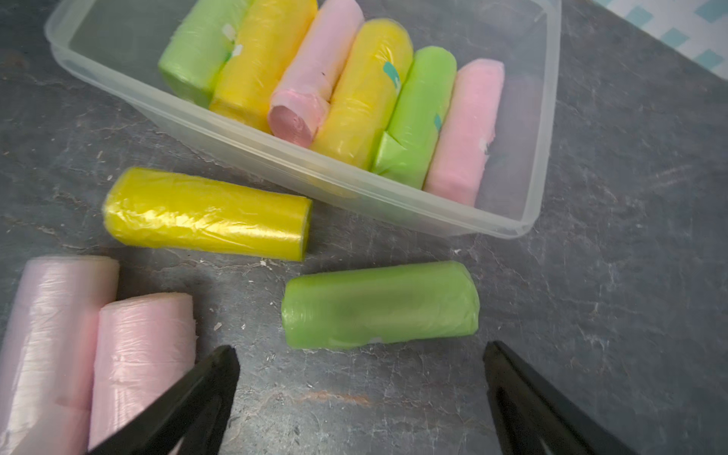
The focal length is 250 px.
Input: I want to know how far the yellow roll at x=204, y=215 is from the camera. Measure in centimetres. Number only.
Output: 17.3
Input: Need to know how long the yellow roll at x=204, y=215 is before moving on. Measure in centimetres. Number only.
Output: 13.1
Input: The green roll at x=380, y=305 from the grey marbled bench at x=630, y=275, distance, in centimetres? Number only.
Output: 28.5
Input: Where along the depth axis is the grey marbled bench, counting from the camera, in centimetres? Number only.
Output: 26.8
